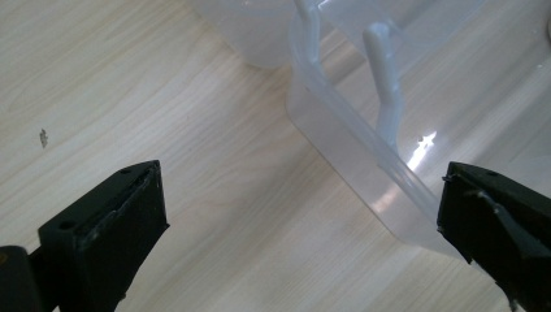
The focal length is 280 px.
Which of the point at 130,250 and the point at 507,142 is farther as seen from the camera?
the point at 507,142

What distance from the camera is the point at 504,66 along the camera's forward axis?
262 millimetres

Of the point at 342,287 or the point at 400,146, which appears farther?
the point at 400,146

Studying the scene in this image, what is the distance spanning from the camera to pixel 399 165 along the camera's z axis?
0.466ft

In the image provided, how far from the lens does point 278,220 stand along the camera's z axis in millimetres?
229

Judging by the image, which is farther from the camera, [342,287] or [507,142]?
[507,142]

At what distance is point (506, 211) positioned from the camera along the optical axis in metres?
0.069

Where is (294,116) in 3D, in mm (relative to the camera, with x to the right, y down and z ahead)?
(16, -35, 245)

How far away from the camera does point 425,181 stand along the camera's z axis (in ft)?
0.785

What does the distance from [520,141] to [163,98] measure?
318 mm

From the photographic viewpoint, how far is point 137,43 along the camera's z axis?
0.826 ft

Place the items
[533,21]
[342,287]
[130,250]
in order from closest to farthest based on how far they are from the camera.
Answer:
[130,250]
[342,287]
[533,21]

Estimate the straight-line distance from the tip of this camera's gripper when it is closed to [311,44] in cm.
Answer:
7.7

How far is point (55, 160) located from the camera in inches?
9.07

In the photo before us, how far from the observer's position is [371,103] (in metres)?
0.250

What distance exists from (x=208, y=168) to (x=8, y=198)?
0.525ft

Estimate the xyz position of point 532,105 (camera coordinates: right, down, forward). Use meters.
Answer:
(0.234, -0.046, 0.256)

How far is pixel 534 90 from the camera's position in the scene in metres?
0.258

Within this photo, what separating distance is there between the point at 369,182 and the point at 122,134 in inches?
8.33

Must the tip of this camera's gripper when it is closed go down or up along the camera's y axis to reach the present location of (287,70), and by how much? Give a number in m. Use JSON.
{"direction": "up", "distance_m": 0.084}

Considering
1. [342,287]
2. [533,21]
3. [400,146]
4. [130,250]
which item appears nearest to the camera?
[130,250]

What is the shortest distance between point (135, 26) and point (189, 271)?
21.9 cm

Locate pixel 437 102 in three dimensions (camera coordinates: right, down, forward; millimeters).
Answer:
(146, -49, 253)

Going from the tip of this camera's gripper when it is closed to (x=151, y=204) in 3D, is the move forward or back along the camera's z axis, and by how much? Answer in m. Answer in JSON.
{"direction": "back", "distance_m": 0.030}

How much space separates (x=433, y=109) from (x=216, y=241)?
8.64 inches

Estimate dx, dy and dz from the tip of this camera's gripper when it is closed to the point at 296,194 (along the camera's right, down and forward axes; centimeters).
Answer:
(0.8, 2.4, 12.0)

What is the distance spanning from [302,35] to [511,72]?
0.234m
